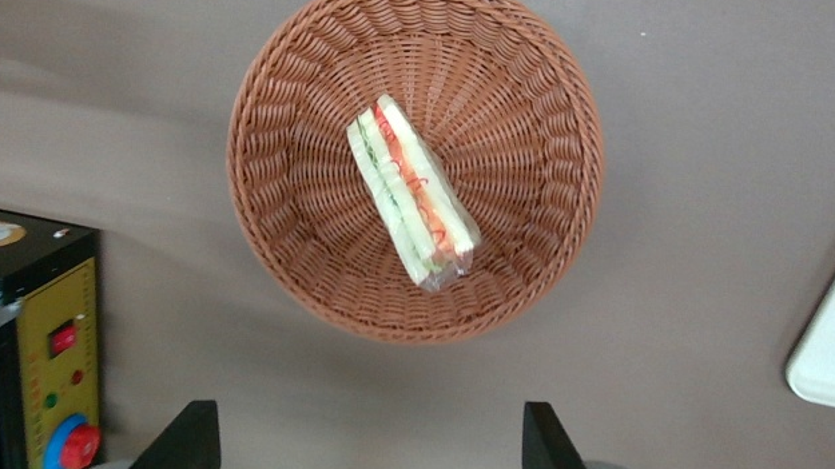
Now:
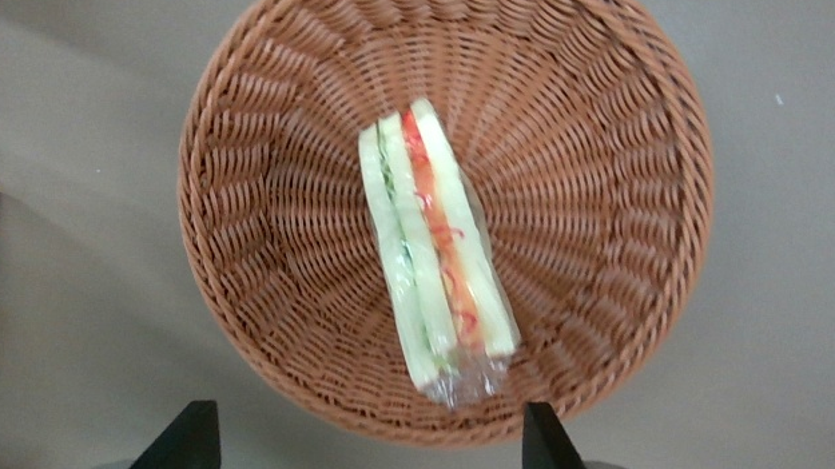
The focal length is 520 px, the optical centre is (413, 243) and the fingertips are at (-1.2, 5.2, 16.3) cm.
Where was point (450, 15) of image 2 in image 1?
[390, 30]
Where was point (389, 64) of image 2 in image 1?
[356, 75]
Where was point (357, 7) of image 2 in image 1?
[324, 42]
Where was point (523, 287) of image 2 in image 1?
[489, 213]
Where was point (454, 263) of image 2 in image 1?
[425, 200]
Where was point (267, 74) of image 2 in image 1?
[274, 102]
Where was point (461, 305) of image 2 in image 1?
[434, 226]
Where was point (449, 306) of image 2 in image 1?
[427, 228]
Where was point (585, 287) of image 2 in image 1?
[536, 203]
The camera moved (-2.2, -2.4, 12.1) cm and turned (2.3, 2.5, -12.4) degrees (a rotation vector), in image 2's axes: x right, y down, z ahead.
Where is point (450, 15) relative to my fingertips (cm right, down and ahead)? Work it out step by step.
In image 1: (390, 30)
Lens distortion: small
Corrected for the turn = (390, 30) rotated by (-2.3, -2.5, 12.4) degrees = (411, 51)
Shift in x = 411 - 450 = -39 px
Pixels from centre = 411 - 413 = -2 px
Depth = (focal length * move right - pixels from centre * move ahead) / shift = (520 * (-2.2) - (-2) * 12.1) / (-39) = (-1144 - (-24.2)) / (-39) = -1119.8 / (-39) = 28.7 cm
Right of the camera = (x - centre x) * depth / focal length = (450 - 413) * 28.7 / 520 = 2.0 cm
Down from the camera = (y - centre y) * depth / focal length = (15 - 243) * 28.7 / 520 = -12.6 cm
Offset = (right, down, depth) - fingertips = (2.0, -12.6, 28.7) - (-1.2, 5.2, 16.3) = (3.2, -17.8, 12.4) cm
Would closing now pinch that exact spot? no
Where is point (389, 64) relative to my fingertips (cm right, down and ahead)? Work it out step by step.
In image 1: (356, 75)
Lens distortion: small
Corrected for the turn = (356, 75) rotated by (-2.3, -2.5, 12.4) degrees = (369, 86)
Shift in y = 86 - 64 = 22 px
Pixels from centre = 86 - 243 = -157 px
Depth = (focal length * move down - pixels from centre * move ahead) / shift = (520 * (-2.4) - (-157) * 12.1) / 22 = (-1248 - (-1899.7)) / 22 = 651.7 / 22 = 29.6 cm
Right of the camera = (x - centre x) * depth / focal length = (389 - 413) * 29.6 / 520 = -1.4 cm
Down from the camera = (y - centre y) * depth / focal length = (64 - 243) * 29.6 / 520 = -10.2 cm
Offset = (right, down, depth) - fingertips = (-1.4, -10.2, 29.6) - (-1.2, 5.2, 16.3) = (-0.2, -15.4, 13.3) cm
Would closing now pinch that exact spot? no
